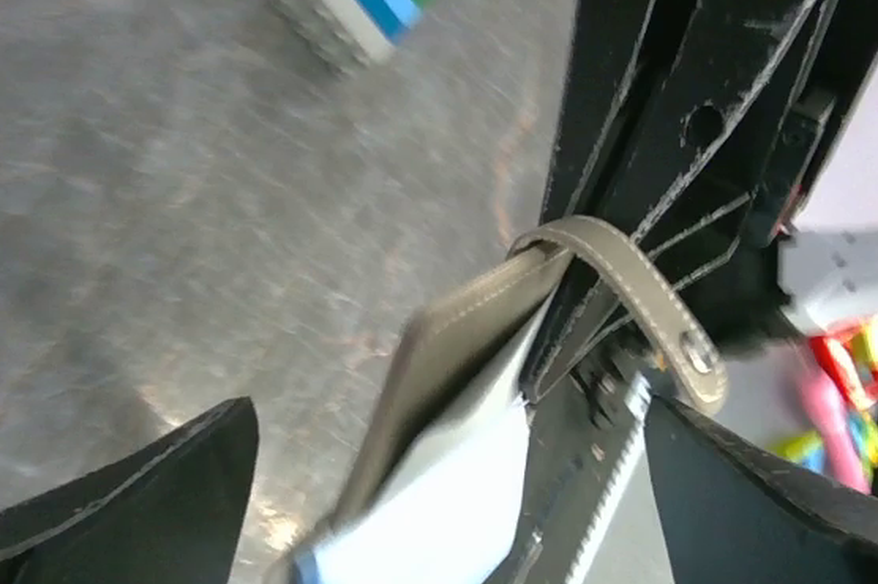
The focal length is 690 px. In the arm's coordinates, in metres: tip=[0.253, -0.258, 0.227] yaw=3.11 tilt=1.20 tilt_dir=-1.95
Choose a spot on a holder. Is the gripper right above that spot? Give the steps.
Holder: pixel (458, 340)
Where the gripper would land: (450, 410)
Error right in the picture ~ -0.012 m
Error up in the picture ~ 0.013 m
Picture right, in the arm's axes = (cos(yaw), sin(yaw)) = (cos(3.11), sin(3.11)) = (-1.000, 0.032)
Picture up, in the arm's axes = (-sin(yaw), cos(yaw)) = (-0.032, -1.000)
Move = error right * picture right + error up * picture up = -0.012 * (-1.000, 0.032) + 0.013 * (-0.032, -1.000) = (0.012, -0.013) m
Goal = tip + move = (0.253, -0.258) + (0.012, -0.013) = (0.265, -0.271) m
Distance to move = sqrt(0.012**2 + (-0.013)**2) = 0.018 m
Lined up (within 0.02 m)? 0.018 < 0.02, so yes
